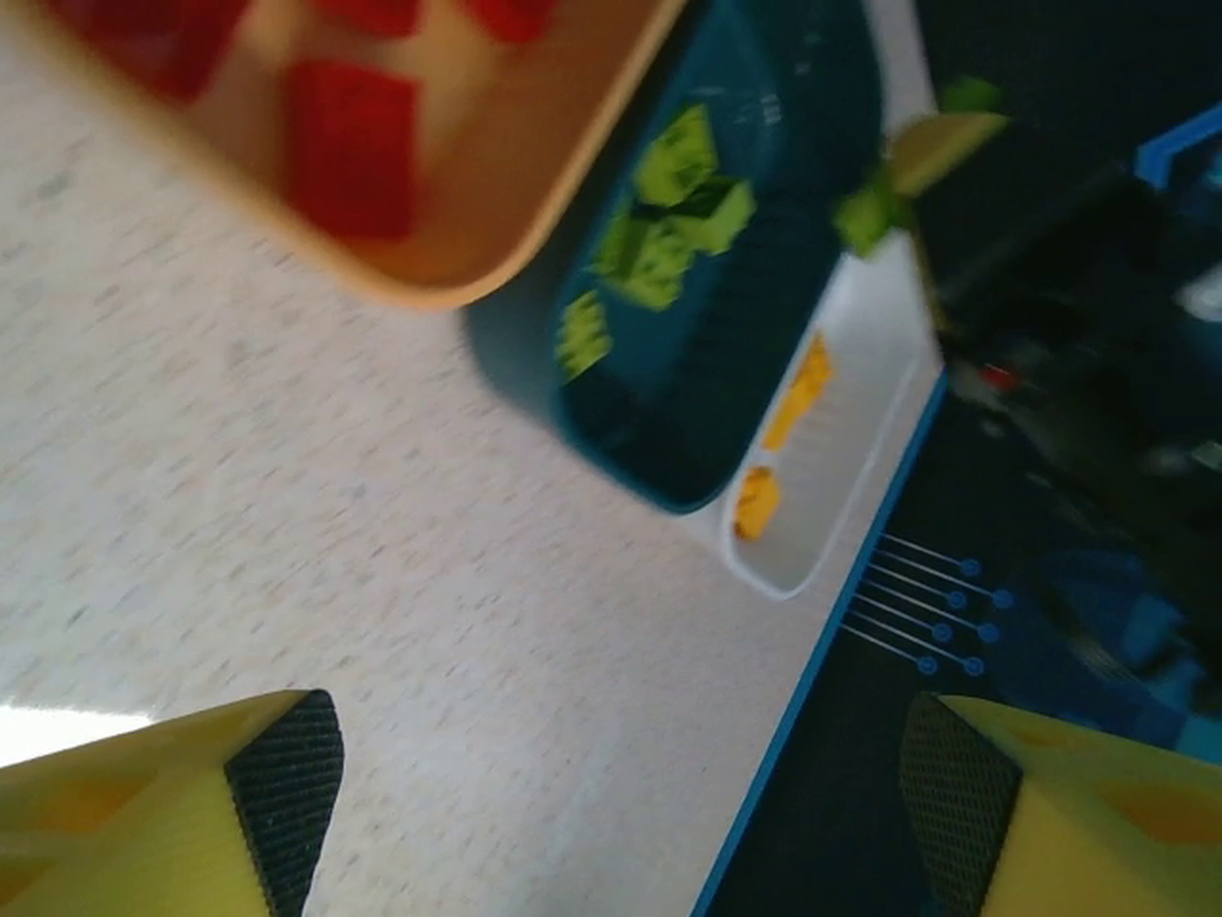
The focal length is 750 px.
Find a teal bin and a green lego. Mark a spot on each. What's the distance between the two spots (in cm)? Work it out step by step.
Teal bin: at (783, 77), depth ≈ 38.1 cm
Green lego: at (718, 209), depth ≈ 34.9 cm
Offset across the image ≈ 8.9 cm
Depth offset = 38.1 - 34.9 = 3.2 cm
Straight-line distance = sqrt(offset across the image^2 + depth offset^2) = sqrt(8.9^2 + 3.2^2) = 9.5 cm
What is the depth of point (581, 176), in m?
0.253
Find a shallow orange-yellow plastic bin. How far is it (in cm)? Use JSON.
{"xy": [516, 123], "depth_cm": 25.0}
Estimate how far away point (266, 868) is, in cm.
7.6
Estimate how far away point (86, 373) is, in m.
0.207
